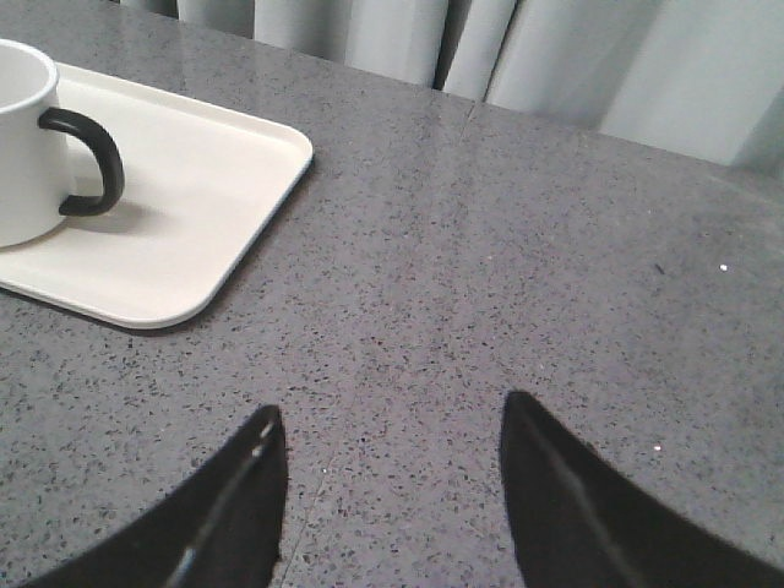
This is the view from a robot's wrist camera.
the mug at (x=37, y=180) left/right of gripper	Left.
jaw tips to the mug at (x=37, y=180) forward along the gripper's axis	0.224 meters.
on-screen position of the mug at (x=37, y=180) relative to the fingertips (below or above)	Above.
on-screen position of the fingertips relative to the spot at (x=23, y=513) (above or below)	Above.
